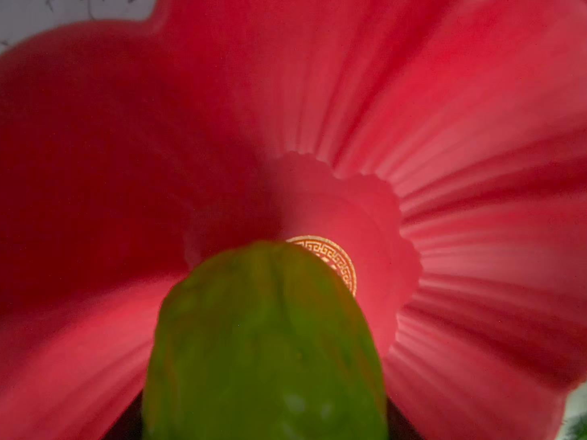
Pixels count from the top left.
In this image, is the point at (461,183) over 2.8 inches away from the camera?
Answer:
yes
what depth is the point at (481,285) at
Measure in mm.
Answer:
155 millimetres
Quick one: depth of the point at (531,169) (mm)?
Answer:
123 millimetres
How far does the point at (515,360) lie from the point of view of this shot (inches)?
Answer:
5.8 inches
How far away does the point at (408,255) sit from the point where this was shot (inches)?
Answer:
6.2 inches
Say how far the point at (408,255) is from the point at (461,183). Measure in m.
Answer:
0.042 metres
